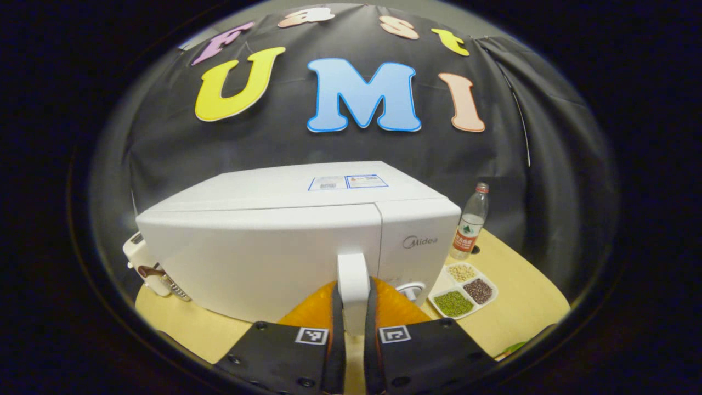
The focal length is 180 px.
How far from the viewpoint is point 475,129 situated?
1.605 feet

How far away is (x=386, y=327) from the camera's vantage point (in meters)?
0.07

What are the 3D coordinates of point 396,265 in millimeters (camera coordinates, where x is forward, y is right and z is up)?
(148, 43, -68)

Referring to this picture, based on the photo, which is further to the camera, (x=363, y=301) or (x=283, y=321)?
(x=363, y=301)

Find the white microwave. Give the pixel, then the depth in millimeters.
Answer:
(263, 242), 124 millimeters

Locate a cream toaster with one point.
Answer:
(145, 263)

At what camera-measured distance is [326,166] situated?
31.7 cm

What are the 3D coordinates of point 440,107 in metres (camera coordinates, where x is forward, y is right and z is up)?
(0.468, 0.314, 0.369)

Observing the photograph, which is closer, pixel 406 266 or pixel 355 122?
pixel 406 266

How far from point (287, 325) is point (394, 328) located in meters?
0.06

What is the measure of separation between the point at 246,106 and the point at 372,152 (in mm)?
421

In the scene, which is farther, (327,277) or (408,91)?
(408,91)

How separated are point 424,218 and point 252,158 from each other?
48.9 centimetres

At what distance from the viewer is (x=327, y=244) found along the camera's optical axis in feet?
0.42

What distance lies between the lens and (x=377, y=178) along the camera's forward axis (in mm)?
222

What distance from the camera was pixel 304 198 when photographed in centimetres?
15.8

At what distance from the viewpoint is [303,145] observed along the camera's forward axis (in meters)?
0.46

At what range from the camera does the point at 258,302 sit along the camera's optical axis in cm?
15.8

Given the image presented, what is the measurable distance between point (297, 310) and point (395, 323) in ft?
0.19
